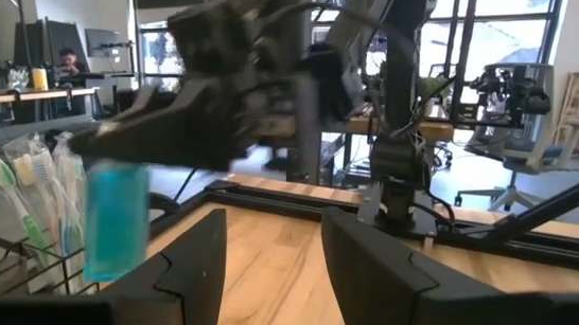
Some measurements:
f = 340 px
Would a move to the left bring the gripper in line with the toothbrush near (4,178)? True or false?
True.
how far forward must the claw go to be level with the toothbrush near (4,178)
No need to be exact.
18 centimetres.
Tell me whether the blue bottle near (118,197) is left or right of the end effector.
Left.
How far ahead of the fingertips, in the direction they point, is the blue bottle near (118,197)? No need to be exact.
7 centimetres.
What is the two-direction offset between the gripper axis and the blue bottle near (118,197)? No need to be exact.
Left 8 centimetres, then down 3 centimetres.
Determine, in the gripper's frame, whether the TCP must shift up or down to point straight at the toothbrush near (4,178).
Down.
